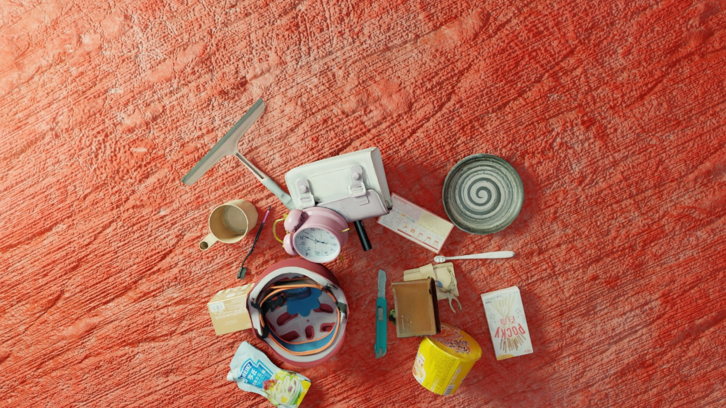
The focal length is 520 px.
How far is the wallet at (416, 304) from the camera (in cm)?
112.3
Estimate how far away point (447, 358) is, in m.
1.097
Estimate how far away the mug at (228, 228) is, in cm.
113.5
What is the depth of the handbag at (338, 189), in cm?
110.4
